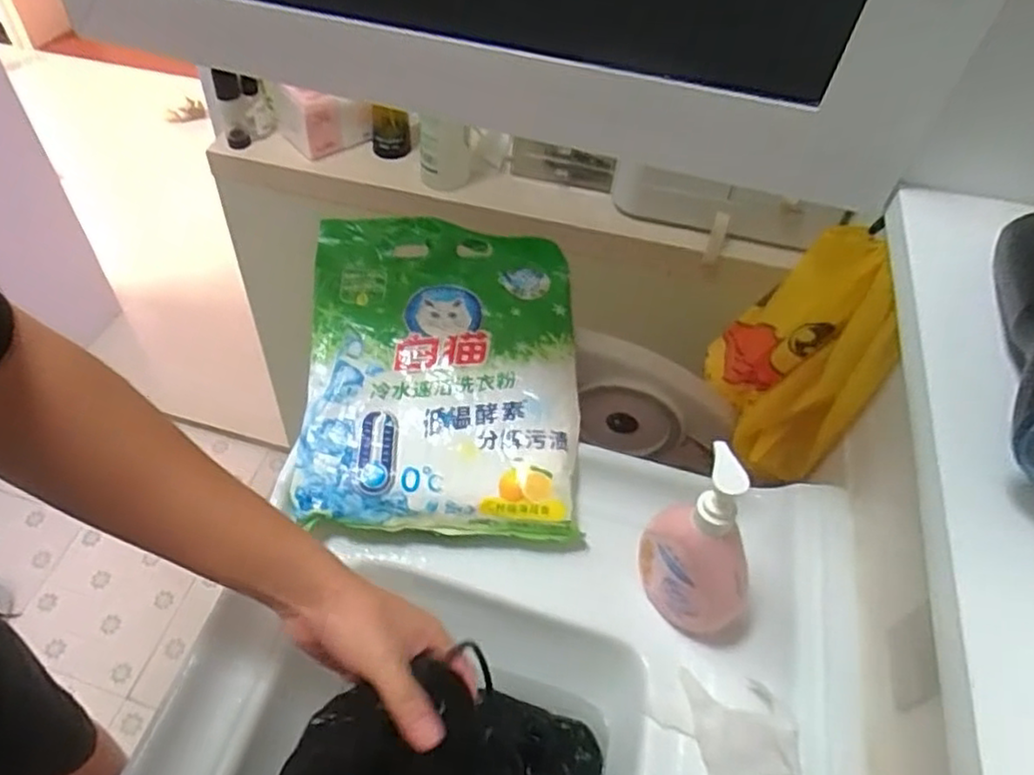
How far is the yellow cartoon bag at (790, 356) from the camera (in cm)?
64.9
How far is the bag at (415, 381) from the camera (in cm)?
66.5
